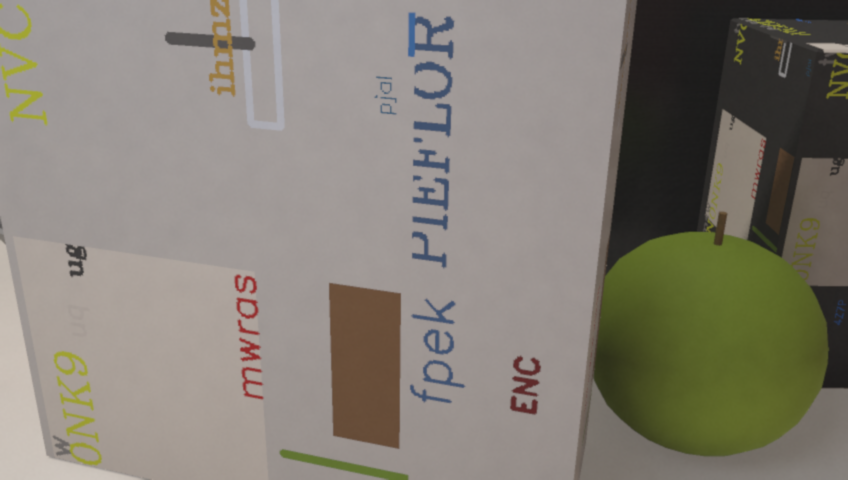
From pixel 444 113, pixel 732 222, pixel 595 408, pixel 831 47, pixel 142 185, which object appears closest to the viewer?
pixel 444 113

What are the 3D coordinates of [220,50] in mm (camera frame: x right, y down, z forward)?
(-46, -43, 184)

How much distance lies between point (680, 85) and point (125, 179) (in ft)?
0.75

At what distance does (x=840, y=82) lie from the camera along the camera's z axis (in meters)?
0.25

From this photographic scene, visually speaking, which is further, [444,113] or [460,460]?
[460,460]

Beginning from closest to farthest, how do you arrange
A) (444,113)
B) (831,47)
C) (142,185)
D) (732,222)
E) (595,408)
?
(444,113)
(142,185)
(831,47)
(595,408)
(732,222)

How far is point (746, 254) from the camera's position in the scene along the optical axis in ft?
0.79

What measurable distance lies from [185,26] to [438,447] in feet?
0.39

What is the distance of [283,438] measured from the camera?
0.22 metres

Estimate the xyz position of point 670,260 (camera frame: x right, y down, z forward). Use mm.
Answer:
(74, 6, 242)

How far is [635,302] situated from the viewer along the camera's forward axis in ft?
0.78

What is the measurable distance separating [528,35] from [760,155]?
160mm

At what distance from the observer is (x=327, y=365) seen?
8.19 inches

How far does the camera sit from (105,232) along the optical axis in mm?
213

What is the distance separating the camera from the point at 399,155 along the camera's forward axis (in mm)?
181

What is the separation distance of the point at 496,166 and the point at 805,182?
141 millimetres

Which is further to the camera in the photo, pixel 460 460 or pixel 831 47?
pixel 831 47

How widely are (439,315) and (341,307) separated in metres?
0.03

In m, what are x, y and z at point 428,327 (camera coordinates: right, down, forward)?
(0.001, 0.021, 0.196)

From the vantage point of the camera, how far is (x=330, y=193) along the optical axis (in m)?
0.19

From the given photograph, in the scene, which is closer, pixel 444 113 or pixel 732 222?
pixel 444 113

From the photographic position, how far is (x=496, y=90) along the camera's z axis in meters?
0.17

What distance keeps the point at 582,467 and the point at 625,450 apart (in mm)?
18
